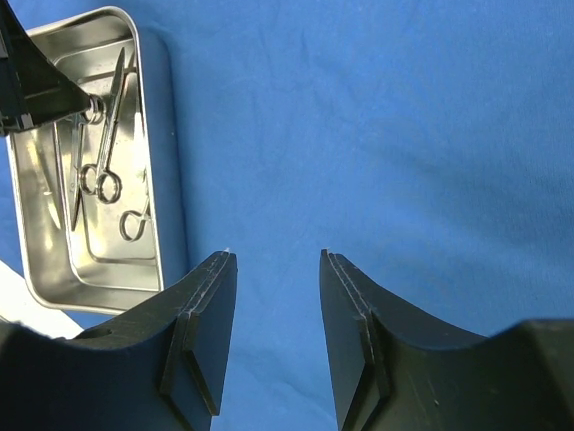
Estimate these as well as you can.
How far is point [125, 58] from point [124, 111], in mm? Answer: 45 mm
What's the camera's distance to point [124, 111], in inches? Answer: It's roughly 13.3 in from the lens.
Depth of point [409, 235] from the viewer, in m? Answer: Roughly 0.261 m.
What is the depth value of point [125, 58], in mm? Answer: Point [125, 58] sits about 330 mm away.
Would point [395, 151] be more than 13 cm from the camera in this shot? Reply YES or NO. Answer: YES
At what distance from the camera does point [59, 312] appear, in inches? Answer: 16.1 in or so.
